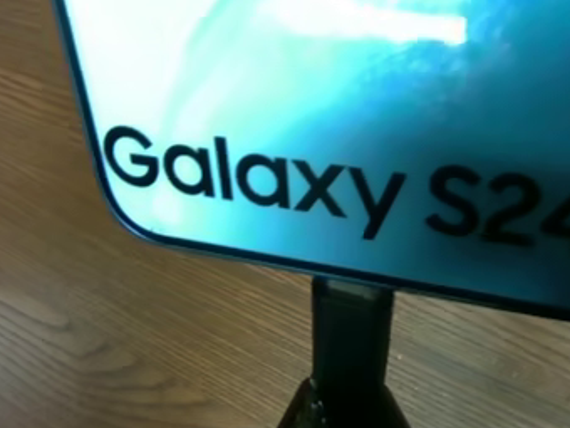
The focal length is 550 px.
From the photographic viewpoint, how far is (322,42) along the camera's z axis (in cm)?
5.9

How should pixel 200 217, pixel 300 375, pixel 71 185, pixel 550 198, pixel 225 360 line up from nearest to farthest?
pixel 550 198 → pixel 200 217 → pixel 300 375 → pixel 225 360 → pixel 71 185

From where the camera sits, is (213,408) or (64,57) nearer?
(213,408)

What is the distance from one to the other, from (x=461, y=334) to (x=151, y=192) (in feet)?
0.85

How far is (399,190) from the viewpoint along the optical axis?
0.06m

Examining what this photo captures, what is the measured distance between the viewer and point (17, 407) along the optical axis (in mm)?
451

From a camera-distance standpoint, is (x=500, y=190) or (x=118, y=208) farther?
(x=118, y=208)

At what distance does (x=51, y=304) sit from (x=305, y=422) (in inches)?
16.12

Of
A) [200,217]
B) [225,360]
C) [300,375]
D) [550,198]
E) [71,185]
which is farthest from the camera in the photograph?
[71,185]

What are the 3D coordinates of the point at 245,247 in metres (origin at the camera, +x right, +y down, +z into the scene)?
(-0.005, 0.005, 0.075)

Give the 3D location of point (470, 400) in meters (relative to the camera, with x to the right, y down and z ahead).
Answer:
(0.103, 0.103, 0.291)

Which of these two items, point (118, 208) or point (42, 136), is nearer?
point (118, 208)

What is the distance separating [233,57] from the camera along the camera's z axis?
64 millimetres

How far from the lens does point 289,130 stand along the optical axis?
65 millimetres

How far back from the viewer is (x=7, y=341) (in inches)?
18.16

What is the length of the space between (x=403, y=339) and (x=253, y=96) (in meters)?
0.27

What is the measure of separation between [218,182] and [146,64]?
0.055 ft

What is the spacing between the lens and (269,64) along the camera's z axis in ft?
0.20

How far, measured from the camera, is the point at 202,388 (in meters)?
0.37

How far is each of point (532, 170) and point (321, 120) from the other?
2.4cm

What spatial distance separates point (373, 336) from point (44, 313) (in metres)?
0.42

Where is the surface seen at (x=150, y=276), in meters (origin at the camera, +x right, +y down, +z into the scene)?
(-0.093, 0.044, 0.400)

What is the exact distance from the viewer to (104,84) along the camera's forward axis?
0.07 meters
